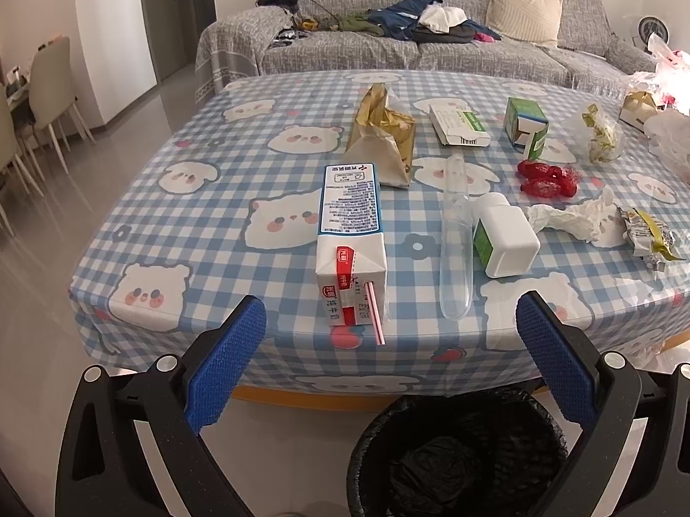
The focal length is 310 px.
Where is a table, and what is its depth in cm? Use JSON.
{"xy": [201, 236], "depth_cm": 26.8}
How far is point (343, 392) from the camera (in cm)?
28.9
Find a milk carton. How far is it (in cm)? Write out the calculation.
Location: (348, 243)
Edge pixels: (316, 247), (384, 241)
Size in pixels = √((384 − 316)² + (247 − 241)²) = 68 px
True size ≈ 4.1 cm
Depth = focal length × true size / size in pixels = 310 × 4.1 / 68 = 18.7 cm
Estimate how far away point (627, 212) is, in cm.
28.9
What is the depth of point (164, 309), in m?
0.204
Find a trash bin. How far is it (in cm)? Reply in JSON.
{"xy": [458, 462], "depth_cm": 39.8}
